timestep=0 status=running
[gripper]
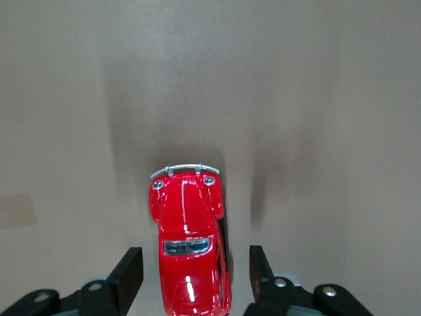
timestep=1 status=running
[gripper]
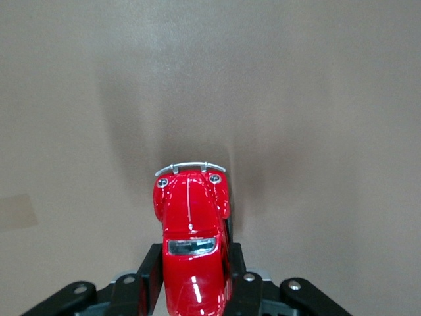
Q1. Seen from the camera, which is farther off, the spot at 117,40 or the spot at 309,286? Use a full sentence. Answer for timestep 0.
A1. Of the spot at 117,40 and the spot at 309,286, the more remote from the camera is the spot at 309,286.

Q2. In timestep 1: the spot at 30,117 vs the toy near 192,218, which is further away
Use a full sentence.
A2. Seen from the camera, of the spot at 30,117 and the toy near 192,218 the further one is the spot at 30,117.

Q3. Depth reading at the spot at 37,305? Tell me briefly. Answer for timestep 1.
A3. The depth at the spot at 37,305 is 10.0 cm.

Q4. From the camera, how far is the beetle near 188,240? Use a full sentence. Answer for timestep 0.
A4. The distance between the lens and the beetle near 188,240 is 14.3 cm.

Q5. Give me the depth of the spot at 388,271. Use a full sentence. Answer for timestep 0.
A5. Looking through the camera, the spot at 388,271 is about 17.8 cm away.

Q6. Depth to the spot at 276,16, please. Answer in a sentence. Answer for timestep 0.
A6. The distance from the camera to the spot at 276,16 comes out to 14.9 cm.

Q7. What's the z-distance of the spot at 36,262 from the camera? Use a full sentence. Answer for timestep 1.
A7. The spot at 36,262 appears at a camera distance of 17.6 cm.

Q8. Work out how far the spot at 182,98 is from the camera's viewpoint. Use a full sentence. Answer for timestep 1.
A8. Seen from the camera, the spot at 182,98 lies at a depth of 15.5 cm.

